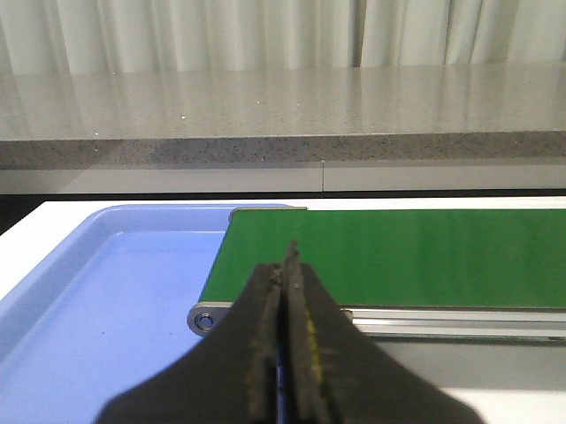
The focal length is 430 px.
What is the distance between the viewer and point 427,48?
1094mm

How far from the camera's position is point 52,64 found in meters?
1.171

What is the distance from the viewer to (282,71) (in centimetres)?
109.4

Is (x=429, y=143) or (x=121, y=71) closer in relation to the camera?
(x=429, y=143)

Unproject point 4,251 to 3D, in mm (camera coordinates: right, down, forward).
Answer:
(-328, 69, 514)

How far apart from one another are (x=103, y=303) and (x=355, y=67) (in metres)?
0.912

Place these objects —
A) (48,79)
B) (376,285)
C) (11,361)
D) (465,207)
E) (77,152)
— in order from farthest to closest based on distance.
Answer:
(48,79) → (77,152) → (465,207) → (11,361) → (376,285)

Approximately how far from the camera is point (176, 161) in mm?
615

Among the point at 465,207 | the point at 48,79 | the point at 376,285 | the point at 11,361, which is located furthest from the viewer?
the point at 48,79

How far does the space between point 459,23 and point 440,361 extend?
961 mm

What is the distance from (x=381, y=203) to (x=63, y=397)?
0.432m

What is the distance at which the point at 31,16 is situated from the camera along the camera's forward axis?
3.652 ft

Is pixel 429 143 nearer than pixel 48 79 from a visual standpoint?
Yes

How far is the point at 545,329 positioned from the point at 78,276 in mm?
425

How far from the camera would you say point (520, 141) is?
0.575 meters

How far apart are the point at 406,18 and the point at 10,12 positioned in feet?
3.249

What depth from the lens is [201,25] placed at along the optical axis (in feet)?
3.684

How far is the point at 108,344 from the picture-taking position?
0.366 metres

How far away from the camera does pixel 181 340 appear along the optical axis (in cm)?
36.8

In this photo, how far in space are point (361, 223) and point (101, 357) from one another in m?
0.249

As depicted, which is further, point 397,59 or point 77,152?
point 397,59

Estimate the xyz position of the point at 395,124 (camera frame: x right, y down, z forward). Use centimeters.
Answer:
(16.0, -9.7, 62.1)

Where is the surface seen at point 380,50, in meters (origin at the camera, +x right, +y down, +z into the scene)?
(0.250, -0.366, 1.124)
